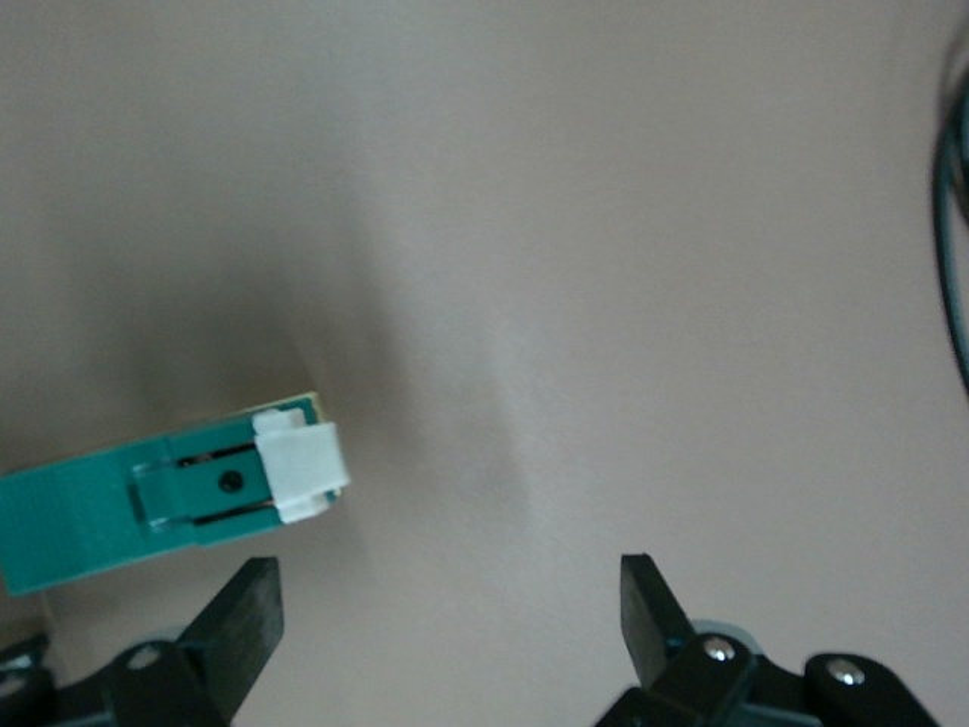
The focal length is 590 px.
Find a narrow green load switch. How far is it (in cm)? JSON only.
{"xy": [258, 470], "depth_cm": 20.9}
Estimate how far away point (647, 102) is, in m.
0.28
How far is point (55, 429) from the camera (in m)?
0.24
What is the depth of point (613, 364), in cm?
27.8
